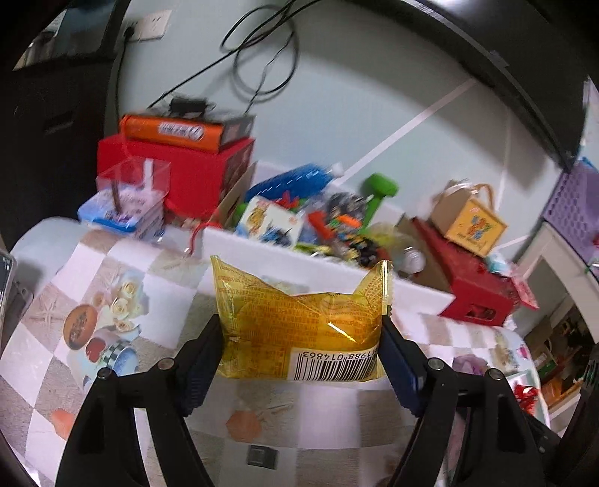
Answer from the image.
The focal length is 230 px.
Is the distance from the camera to the spot at x=290, y=110 greater than the distance to the spot at x=131, y=216? yes
Where along the depth axis is the spot at x=434, y=147, counting from the camera? 45 cm
How far is the spot at x=299, y=103 from where the picture was taken? 43 cm
